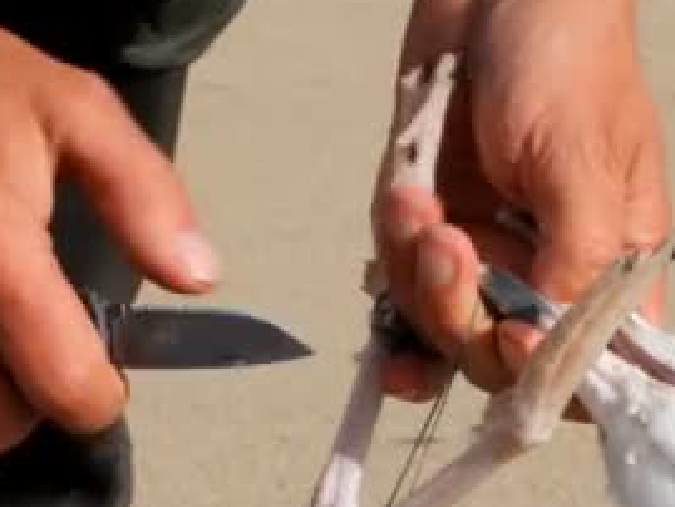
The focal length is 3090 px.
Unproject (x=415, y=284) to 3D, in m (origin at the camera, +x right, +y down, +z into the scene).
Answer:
(0.06, 0.03, 2.53)

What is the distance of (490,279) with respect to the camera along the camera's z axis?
252 cm

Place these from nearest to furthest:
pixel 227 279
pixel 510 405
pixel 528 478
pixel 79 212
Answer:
pixel 510 405 → pixel 79 212 → pixel 528 478 → pixel 227 279

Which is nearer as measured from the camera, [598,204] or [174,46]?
[598,204]

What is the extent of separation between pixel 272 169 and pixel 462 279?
4157 millimetres

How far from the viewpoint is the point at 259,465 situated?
4.90 metres

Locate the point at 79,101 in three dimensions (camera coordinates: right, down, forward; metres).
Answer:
(-0.18, -0.11, 2.17)

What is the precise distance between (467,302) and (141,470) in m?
2.42

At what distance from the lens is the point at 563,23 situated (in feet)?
8.94

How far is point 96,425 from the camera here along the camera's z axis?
88.2 inches

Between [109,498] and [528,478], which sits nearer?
[109,498]

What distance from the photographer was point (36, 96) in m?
2.17

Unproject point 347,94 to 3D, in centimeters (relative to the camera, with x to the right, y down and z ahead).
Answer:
(2, -38, 735)

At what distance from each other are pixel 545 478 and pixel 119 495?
1523mm

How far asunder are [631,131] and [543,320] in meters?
0.29

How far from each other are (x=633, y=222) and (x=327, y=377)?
2.57 meters

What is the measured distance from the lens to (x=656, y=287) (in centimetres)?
268

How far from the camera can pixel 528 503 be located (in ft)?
15.5

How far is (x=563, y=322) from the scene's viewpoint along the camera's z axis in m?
2.42

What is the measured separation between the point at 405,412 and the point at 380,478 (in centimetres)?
30

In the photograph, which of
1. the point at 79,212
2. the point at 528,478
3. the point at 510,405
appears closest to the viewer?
the point at 510,405

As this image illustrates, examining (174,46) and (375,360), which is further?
(174,46)

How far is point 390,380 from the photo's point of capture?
2.62m
